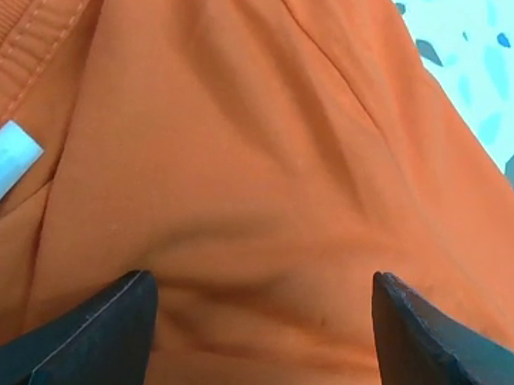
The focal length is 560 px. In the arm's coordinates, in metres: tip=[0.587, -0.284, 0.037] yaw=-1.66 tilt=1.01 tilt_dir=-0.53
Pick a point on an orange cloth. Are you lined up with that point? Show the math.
Orange cloth: at (160, 6)
Going straight down, the gripper lands at: (234, 276)
Gap right in the image ≈ -0.023 m
Gap up in the image ≈ 0.074 m
Image right, in the arm's axes = (cos(yaw), sin(yaw)) = (cos(-1.66), sin(-1.66)) = (-0.089, -0.996)
Image up, in the arm's axes = (-sin(yaw), cos(yaw)) = (0.996, -0.089)
Move = gap right × image right + gap up × image up = -0.023 × (-0.089, -0.996) + 0.074 × (0.996, -0.089) = (0.076, 0.016) m
New position = tip + move = (0.587, -0.284) + (0.076, 0.016) = (0.663, -0.268) m
Length of the move = √(0.076² + 0.016²) = 0.078 m
Lined up (within 0.02 m)? 0.078 ≥ 0.02, so no
